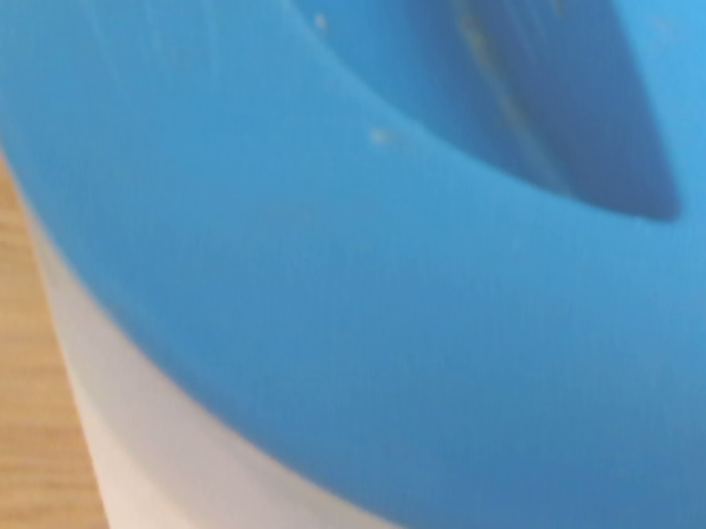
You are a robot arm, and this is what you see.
- distance the surface at (87, 485) and the surface at (19, 506)
[meters]
- 0.020 m
- How much distance separates the camera from the surface at (19, 506)? [meters]
- 0.388 m
- What's the camera's distance to the surface at (87, 485)? [meters]
- 0.393 m
- what is distance of the surface at (5, 517) to the camera
[meters]
- 0.386 m
- What's the range from the camera to the surface at (19, 349)? [meters]
- 0.412 m
- What's the 3D distance the surface at (5, 517) to the surface at (19, 349)? [meters]
- 0.054 m
